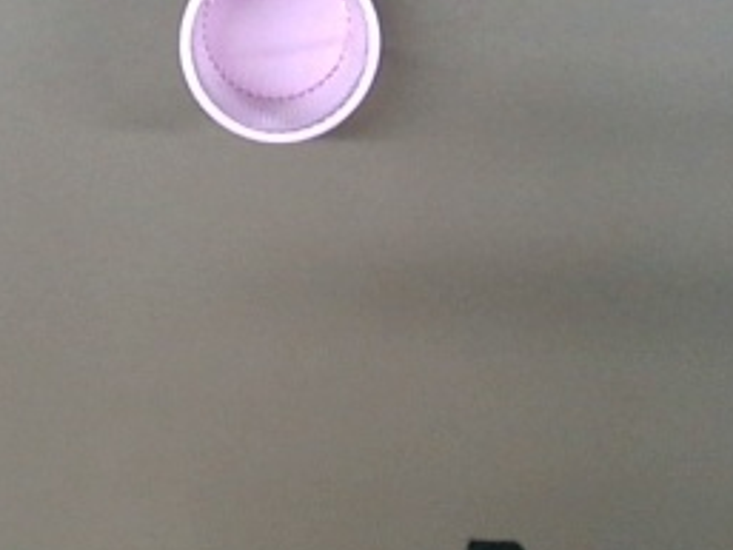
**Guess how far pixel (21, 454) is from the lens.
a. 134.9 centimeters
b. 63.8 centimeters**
b.

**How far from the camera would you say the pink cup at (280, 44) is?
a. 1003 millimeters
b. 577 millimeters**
b.

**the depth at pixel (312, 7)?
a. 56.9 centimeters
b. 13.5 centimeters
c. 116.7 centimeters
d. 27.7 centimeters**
a.

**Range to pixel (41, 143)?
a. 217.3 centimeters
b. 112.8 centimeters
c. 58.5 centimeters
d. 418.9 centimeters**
c.

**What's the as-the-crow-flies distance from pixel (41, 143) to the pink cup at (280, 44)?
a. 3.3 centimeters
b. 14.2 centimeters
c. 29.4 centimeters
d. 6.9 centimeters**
b.

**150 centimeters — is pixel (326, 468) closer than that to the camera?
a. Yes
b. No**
a.

